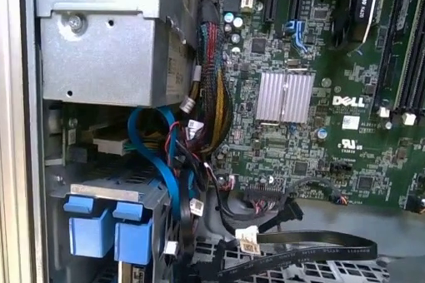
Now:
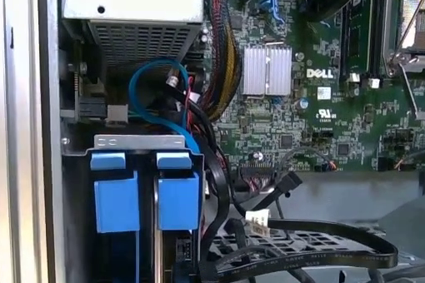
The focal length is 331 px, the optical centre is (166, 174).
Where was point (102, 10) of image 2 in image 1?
[70, 93]
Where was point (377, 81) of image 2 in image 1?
[412, 117]
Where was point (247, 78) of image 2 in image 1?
[262, 104]
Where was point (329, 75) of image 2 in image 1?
[360, 103]
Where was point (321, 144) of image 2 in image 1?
[339, 175]
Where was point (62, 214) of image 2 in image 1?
[42, 241]
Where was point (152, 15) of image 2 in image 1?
[108, 99]
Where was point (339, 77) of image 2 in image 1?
[372, 107]
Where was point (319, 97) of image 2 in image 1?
[344, 127]
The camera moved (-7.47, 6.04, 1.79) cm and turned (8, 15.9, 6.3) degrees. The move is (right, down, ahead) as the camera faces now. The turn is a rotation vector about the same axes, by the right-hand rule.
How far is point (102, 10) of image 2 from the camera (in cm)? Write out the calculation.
Same point in image 1: (70, 93)
Lens distortion: small
Without the rotation = (70, 93) rotated by (-8, -15.9, -6.3) degrees = (-45, 151)
Shift in x = -45 - 102 = -147 px
Pixels from centre = -45 - 166 = -211 px
Depth = (focal length * move right - pixels from centre * move ahead) / shift = (331 * (-7.47) - (-211) * 1.79) / (-147) = (-2472.57 - (-377.69)) / (-147) = -2094.88 / (-147) = 14.3 cm
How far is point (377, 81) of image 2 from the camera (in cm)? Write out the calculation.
Same point in image 1: (412, 117)
Lens distortion: small
Without the rotation = (412, 117) rotated by (-8, -15.9, -6.3) degrees = (285, 151)
Shift in x = 285 - 377 = -92 px
Pixels from centre = 285 - 166 = 119 px
Depth = (focal length * move right - pixels from centre * move ahead) / shift = (331 * (-7.47) - 119 * 1.79) / (-92) = (-2472.57 - 213.01) / (-92) = -2685.58 / (-92) = 29.2 cm
